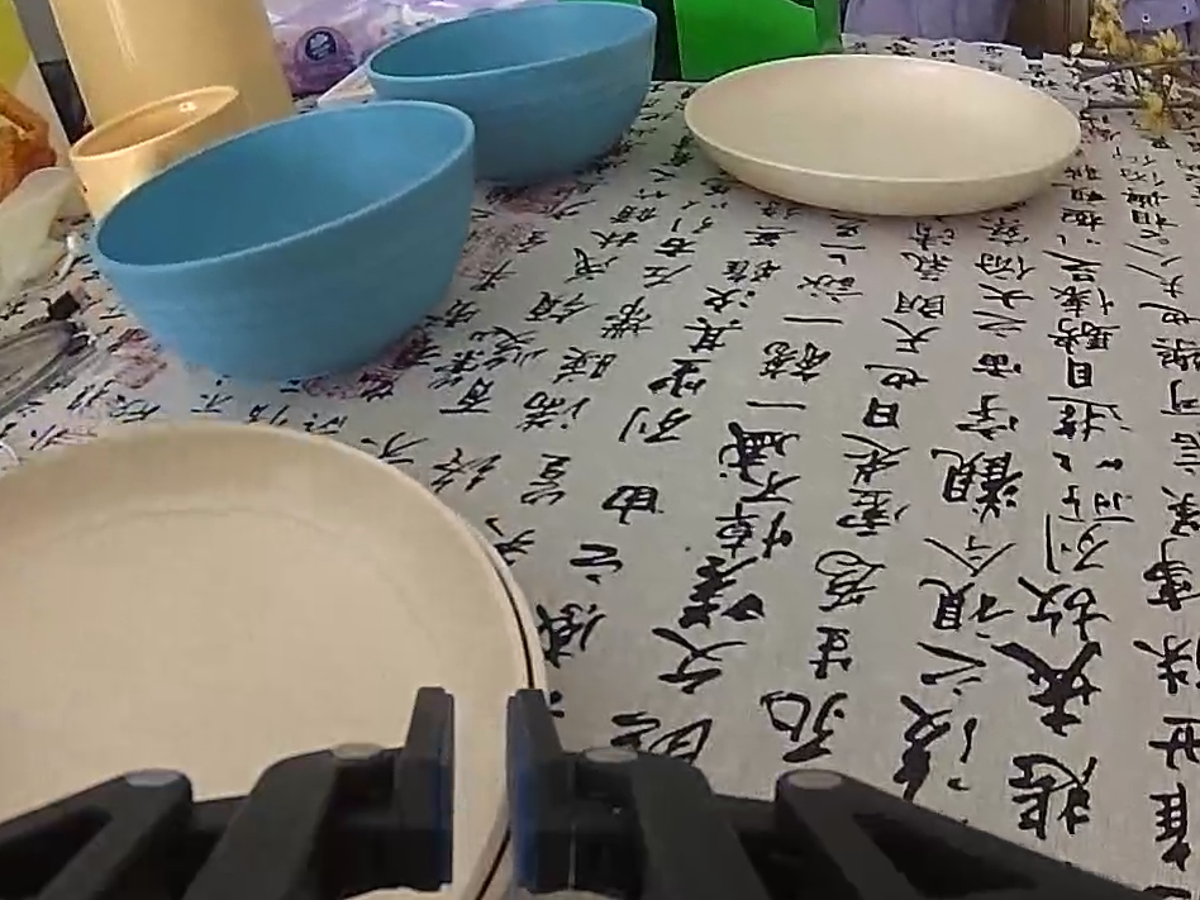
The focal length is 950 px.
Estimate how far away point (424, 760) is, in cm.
10.0
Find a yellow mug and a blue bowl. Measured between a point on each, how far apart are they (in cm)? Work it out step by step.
Yellow mug: pixel (117, 160), depth ≈ 39.2 cm
Blue bowl: pixel (293, 246), depth ≈ 26.5 cm
Difference in the image plane ≈ 13.7 cm
Depth difference = 39.2 − 26.5 = 12.7 cm
Distance = √(difference in the image plane² + depth difference²) = √(13.7² + 12.7²) = 18.7 cm
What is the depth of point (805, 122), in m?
0.440
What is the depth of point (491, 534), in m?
0.255
